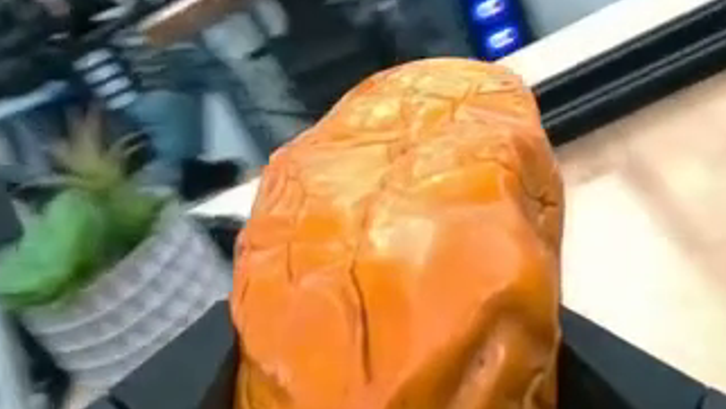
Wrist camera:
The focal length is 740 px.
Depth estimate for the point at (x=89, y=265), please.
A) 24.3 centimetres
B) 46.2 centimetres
B
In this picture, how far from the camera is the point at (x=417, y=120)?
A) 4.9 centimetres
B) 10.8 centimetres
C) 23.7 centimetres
B
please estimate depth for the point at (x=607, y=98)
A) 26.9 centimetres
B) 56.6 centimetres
B
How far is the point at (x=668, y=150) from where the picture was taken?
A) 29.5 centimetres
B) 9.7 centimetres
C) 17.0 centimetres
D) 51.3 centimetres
D
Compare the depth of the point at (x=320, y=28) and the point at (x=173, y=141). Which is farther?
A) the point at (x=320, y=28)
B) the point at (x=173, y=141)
B
